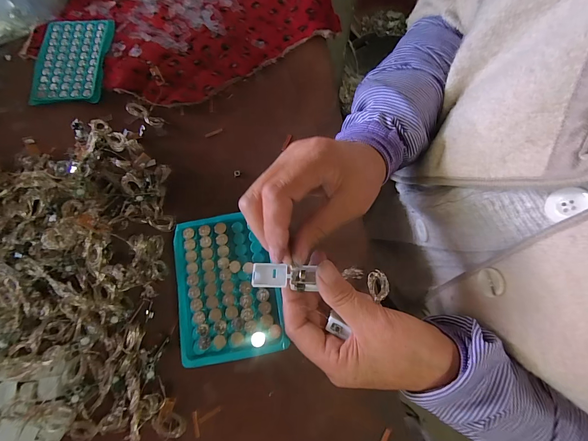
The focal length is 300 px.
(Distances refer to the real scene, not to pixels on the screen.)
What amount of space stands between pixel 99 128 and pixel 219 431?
33.7 centimetres

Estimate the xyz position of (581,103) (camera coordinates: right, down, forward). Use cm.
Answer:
(16.6, -6.7, 17.0)

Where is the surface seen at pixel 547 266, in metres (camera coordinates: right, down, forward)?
(0.168, 0.030, 0.195)

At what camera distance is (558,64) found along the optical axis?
175mm

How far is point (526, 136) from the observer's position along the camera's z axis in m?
0.20

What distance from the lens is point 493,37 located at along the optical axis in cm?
22.3

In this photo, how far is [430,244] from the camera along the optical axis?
317 mm

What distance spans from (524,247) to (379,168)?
0.12 m

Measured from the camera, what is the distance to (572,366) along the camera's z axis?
0.602 feet

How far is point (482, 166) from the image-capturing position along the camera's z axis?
225 millimetres

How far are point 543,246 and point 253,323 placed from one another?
22.6cm

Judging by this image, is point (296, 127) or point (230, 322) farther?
point (296, 127)

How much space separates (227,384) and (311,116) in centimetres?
31.0

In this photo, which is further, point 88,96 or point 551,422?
point 88,96

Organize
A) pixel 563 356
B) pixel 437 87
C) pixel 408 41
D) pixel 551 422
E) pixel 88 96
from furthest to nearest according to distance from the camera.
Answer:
pixel 88 96, pixel 408 41, pixel 437 87, pixel 551 422, pixel 563 356

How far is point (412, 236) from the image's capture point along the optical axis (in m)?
0.34

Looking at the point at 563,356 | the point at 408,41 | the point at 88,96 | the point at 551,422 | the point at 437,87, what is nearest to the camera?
the point at 563,356

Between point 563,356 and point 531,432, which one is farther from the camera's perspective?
point 531,432

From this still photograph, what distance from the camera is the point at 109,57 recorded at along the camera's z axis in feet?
1.28

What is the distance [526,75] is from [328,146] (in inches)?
5.30

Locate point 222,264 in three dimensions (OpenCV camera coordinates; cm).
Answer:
(-6.8, 4.2, 28.1)

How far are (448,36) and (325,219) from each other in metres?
0.24

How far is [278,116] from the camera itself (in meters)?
0.37
